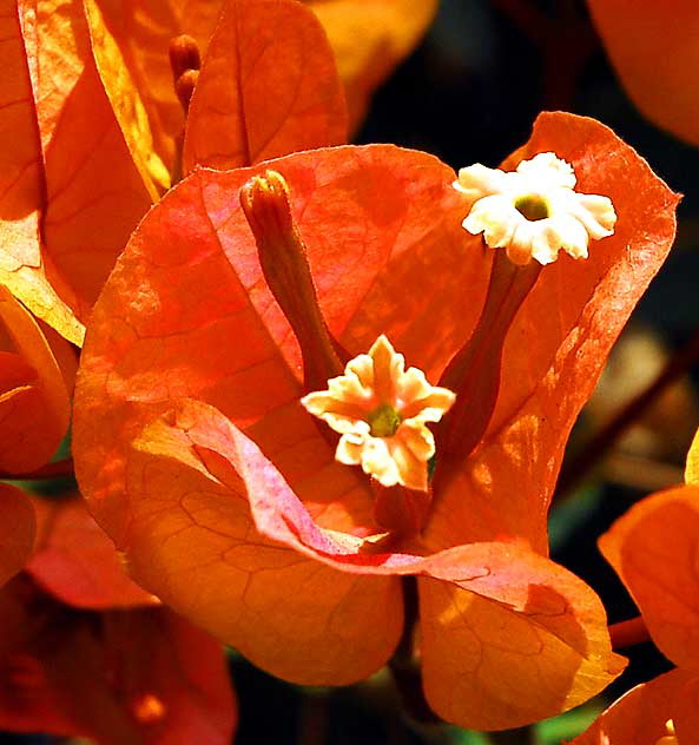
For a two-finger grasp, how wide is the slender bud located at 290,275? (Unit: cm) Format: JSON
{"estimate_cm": 0.3}
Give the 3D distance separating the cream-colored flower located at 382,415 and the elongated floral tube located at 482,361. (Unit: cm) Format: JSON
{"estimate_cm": 1.2}
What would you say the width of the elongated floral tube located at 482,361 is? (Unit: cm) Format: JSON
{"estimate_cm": 0.3}
